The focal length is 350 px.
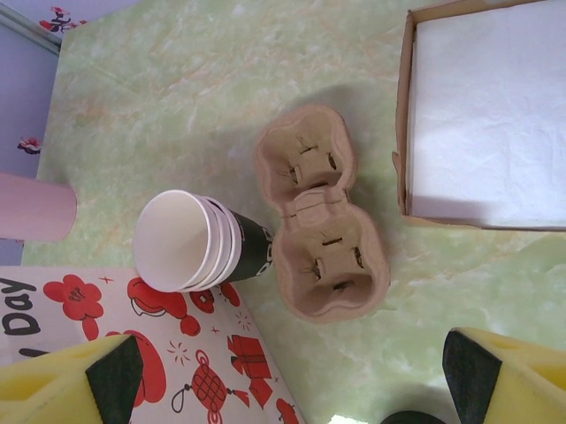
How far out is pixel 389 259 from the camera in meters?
0.348

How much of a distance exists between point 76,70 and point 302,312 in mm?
672

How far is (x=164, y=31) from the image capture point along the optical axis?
570mm

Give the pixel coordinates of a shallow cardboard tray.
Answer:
[404,114]

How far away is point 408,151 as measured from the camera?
331 millimetres

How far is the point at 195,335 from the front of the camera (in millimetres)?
306

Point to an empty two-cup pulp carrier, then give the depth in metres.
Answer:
(318,230), 0.339 metres

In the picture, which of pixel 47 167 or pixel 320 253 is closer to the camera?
pixel 320 253

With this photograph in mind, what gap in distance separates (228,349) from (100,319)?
0.130 meters

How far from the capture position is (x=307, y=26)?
44.1cm

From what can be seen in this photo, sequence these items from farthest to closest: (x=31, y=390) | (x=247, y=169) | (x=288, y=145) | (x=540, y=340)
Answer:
(x=247, y=169) > (x=288, y=145) > (x=540, y=340) > (x=31, y=390)

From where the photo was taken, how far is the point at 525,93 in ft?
0.977

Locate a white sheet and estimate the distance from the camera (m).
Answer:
(487, 115), 0.308 m

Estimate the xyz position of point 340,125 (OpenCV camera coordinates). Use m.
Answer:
(0.054, -0.084, 0.333)

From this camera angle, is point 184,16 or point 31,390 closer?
point 31,390

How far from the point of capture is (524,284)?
0.294 m

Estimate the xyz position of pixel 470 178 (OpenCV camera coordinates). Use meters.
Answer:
(0.165, -0.030, 0.305)

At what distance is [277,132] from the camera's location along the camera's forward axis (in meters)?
0.370

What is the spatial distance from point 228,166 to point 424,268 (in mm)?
274

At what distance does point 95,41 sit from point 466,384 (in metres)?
0.801
